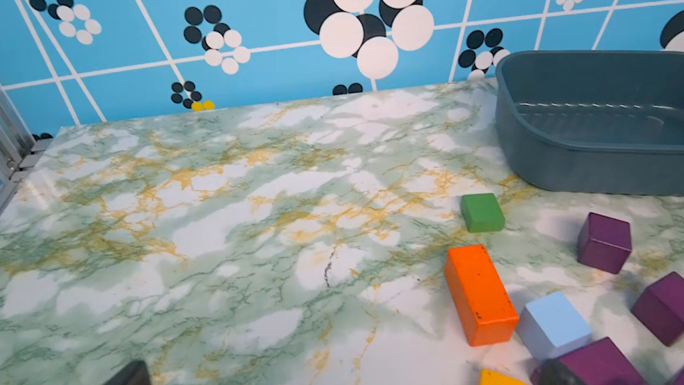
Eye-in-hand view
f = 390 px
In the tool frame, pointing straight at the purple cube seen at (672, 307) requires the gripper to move down.
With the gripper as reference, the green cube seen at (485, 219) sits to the right.
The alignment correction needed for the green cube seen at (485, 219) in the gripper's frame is 0.132 m right and 0.112 m down.
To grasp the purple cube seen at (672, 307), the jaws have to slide right.
